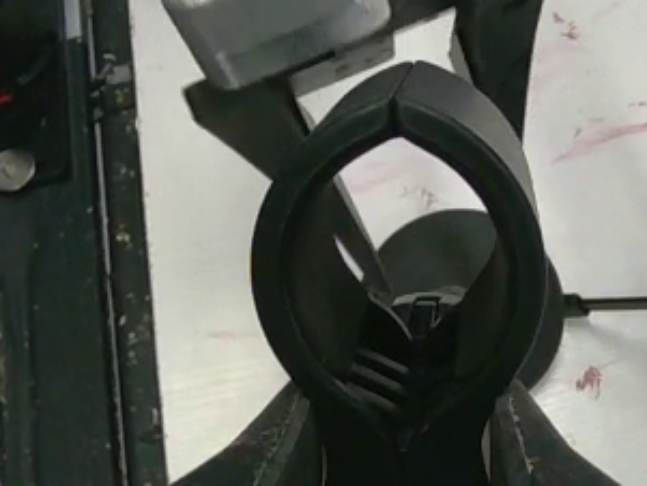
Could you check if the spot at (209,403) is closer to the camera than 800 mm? Yes.
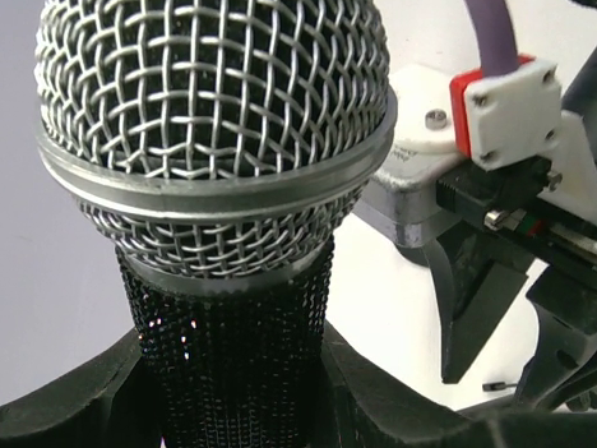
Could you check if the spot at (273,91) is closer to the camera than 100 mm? Yes.
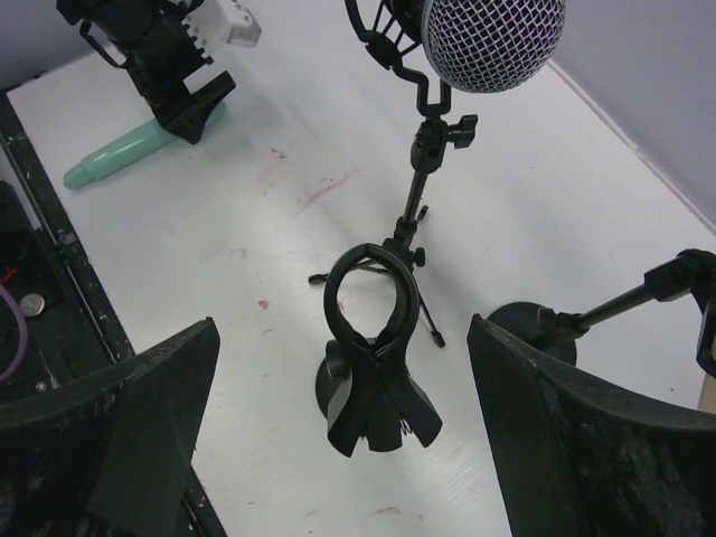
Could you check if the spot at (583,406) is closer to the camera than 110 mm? Yes.
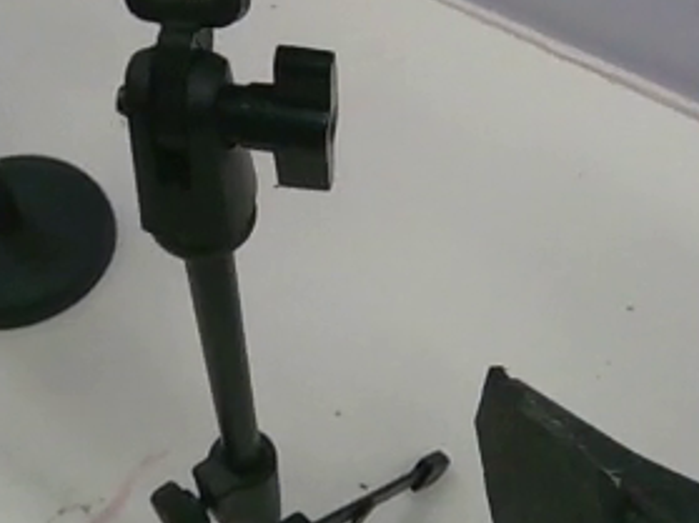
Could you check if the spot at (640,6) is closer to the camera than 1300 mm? Yes.
